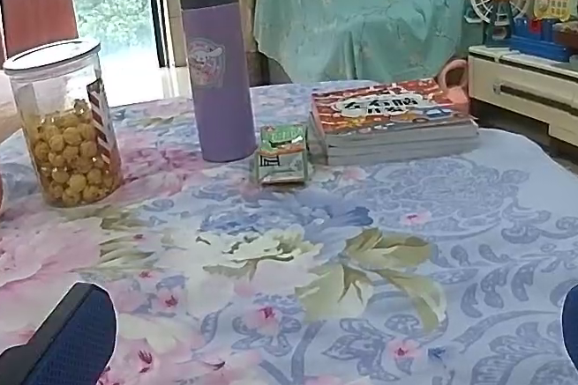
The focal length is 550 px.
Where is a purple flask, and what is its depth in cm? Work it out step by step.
Pixel: (217, 78)
Edges: (189, 72), (246, 65)
Size in the image = √((246 - 189)² + (72 - 65)²) = 57 px
Real size ≈ 6.0 cm
Distance from the camera = focal length × real size / size in the image = 550 × 6.0 / 57 = 57.9 cm
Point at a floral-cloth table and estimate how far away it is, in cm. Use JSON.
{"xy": [332, 277], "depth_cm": 34.0}
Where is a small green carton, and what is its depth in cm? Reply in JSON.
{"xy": [283, 153], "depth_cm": 49.2}
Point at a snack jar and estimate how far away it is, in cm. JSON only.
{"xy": [67, 127], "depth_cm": 46.7}
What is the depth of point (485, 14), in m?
2.017
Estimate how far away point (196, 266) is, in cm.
36.1
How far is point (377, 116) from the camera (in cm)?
58.1
